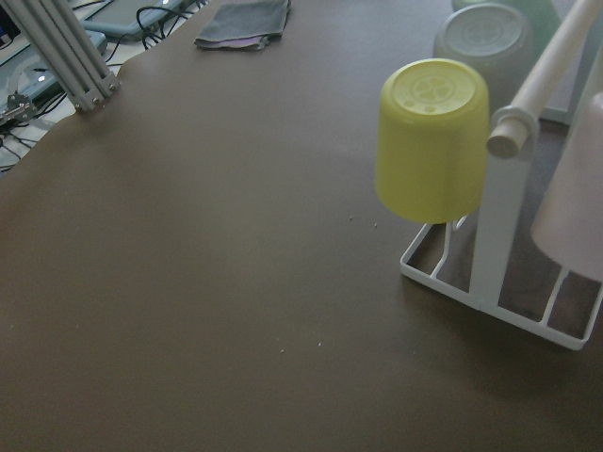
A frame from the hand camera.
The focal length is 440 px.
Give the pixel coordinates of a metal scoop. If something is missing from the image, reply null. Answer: null
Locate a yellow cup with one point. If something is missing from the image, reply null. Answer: (431, 139)
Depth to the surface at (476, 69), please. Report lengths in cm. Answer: 25.8 cm
